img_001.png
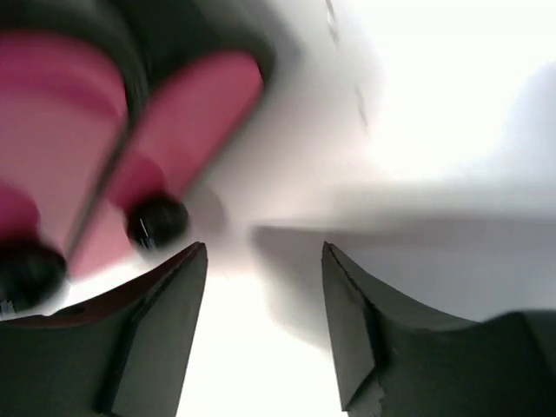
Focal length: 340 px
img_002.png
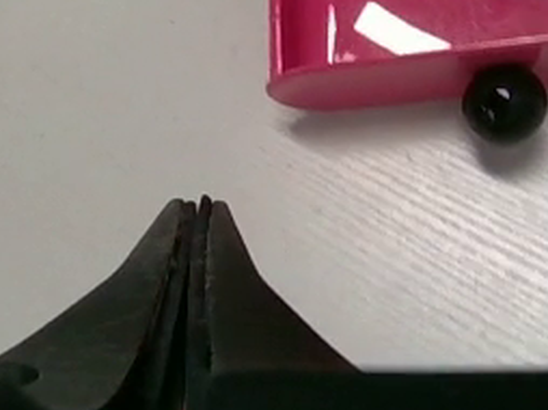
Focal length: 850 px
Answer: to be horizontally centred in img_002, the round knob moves left.
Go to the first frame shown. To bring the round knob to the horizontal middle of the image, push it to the right.
